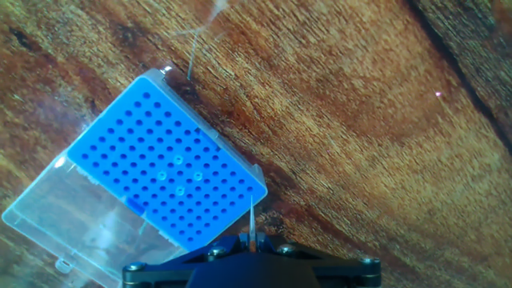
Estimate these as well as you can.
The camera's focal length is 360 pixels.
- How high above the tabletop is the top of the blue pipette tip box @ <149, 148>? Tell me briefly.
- It reaches 1.4in.
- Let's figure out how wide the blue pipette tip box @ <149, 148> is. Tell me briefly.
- I'd put it at 3.4in.
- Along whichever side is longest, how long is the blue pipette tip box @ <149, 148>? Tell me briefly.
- Approximately 4.8in.
